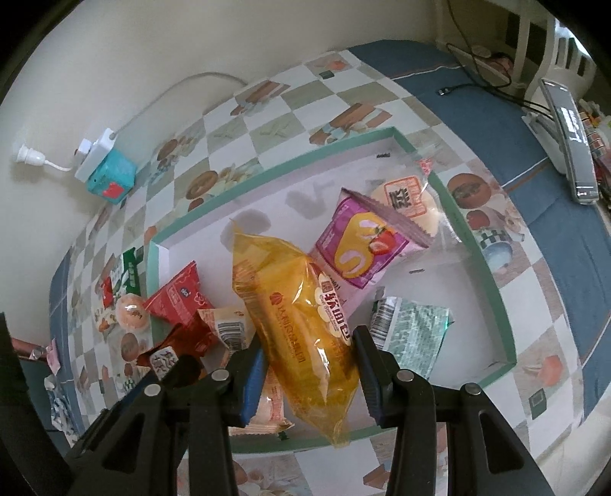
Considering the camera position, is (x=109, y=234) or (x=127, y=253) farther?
(x=109, y=234)

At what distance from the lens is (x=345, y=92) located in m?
0.254

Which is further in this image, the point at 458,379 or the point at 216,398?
the point at 458,379

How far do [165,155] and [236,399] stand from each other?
17.04 inches

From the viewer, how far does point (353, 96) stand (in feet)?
0.813

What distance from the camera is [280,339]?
0.097m

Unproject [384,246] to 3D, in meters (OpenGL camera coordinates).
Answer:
(0.041, 0.012, -0.125)

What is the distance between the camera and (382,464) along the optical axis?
13.4 centimetres

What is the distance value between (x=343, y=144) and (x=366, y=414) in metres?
0.233

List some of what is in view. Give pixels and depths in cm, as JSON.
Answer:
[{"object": "pink cake packet", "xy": [367, 248], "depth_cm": 12.7}, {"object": "yellow bread bag", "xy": [302, 324], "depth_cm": 9.7}, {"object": "green foil packet", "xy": [412, 332], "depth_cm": 13.8}]

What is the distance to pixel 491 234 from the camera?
0.164 m

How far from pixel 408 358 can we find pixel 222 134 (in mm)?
361

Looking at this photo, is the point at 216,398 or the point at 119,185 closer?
the point at 216,398

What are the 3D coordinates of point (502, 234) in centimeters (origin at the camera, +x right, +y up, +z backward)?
(17.7, 3.2, -16.0)

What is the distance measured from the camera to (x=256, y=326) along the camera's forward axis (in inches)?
4.08

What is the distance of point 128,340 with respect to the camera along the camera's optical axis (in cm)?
24.0

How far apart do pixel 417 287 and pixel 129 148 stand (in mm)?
534

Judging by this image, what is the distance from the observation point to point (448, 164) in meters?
0.191
